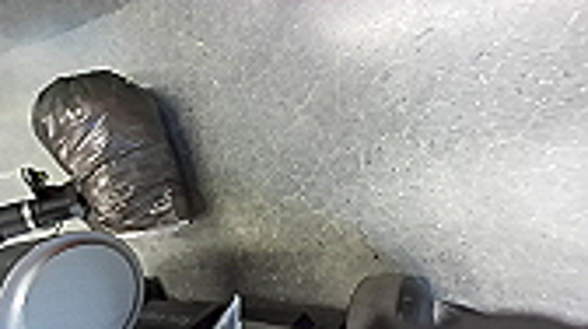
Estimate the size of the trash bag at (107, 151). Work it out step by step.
True size ≈ 26.7 cm
Edges: (80, 74), (136, 229)
Apparent size = sqrt((136 - 80)^2 + (229 - 74)^2) = 165 px
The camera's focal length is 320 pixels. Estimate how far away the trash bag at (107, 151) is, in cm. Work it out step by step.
Distance from the camera = focal length * true size / apparent size = 320 * 26.7 / 165 = 51.8 cm
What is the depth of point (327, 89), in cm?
43.5
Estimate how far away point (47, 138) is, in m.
0.52
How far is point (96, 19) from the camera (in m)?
0.72
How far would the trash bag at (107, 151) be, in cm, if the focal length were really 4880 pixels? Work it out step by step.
Distance from the camera = focal length * true size / apparent size = 4880 * 26.7 / 165 = 789.7 cm
